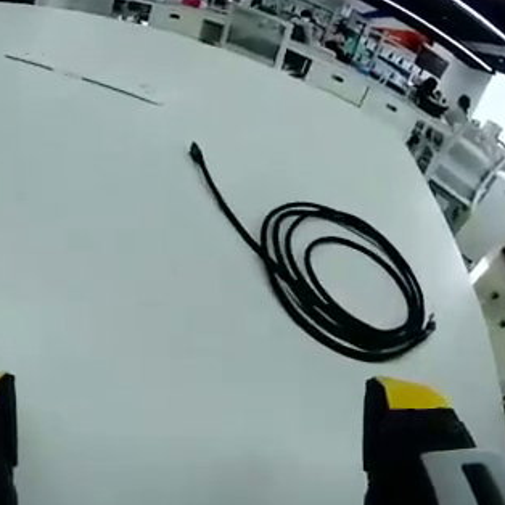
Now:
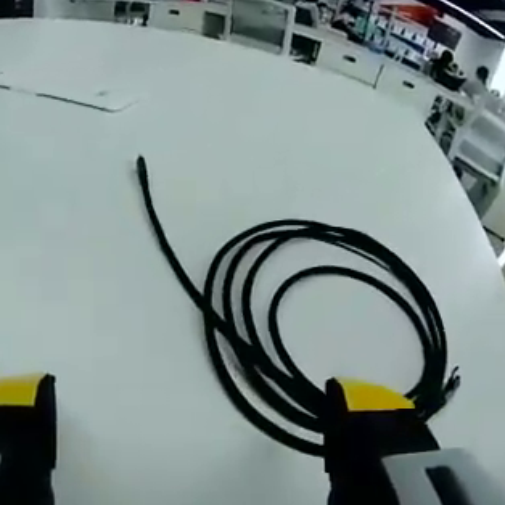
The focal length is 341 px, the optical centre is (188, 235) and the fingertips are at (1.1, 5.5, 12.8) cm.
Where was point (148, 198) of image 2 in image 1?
[208, 176]
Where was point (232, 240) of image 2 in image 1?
[272, 211]
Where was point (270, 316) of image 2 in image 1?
[307, 262]
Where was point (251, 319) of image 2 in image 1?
[296, 264]
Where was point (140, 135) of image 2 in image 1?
[183, 127]
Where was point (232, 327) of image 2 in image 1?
[285, 269]
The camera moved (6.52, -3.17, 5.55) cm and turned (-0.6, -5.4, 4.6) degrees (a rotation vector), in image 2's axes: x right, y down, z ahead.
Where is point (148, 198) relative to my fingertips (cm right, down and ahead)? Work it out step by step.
Match in image 1: (208, 176)
Lens distortion: small
Corrected for the turn = (208, 176) rotated by (0.6, 5.4, -4.6) degrees = (236, 169)
Shift in x = 236 - 148 = 88 px
Pixels from centre = 236 - 188 = 48 px
Depth = (focal length * move right - pixels from centre * move ahead) / shift = (341 * 6.52 - 48 * 5.55) / 88 = (2223.32 - 266.4) / 88 = 1956.92 / 88 = 22.2 cm
Right of the camera = (x - centre x) * depth / focal length = (148 - 188) * 22.2 / 341 = -2.6 cm
Down from the camera = (y - centre y) * depth / focal length = (198 - 235) * 22.2 / 341 = -2.4 cm
Offset = (right, down, depth) - fingertips = (-2.6, -2.4, 22.2) - (1.1, 5.5, 12.8) = (-3.7, -7.9, 9.4) cm
Between the fingers? no
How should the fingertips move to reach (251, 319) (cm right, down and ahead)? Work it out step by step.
Match in image 1: (296, 264)
Lens distortion: small
Corrected for the turn = (296, 264) rotated by (0.6, 5.4, -4.6) degrees = (334, 251)
Shift in x = 334 - 251 = 83 px
Pixels from centre = 334 - 188 = 146 px
Depth = (focal length * move right - pixels from centre * move ahead) / shift = (341 * 6.52 - 146 * 5.55) / 83 = (2223.32 - 810.3) / 83 = 1413.02 / 83 = 17.0 cm
Right of the camera ≈ 3.3 cm
Down from the camera ≈ 4.3 cm
Offset = (right, down, depth) - fingertips = (3.3, 4.3, 17.0) - (1.1, 5.5, 12.8) = (2.2, -1.2, 4.2) cm
Between the fingers? no
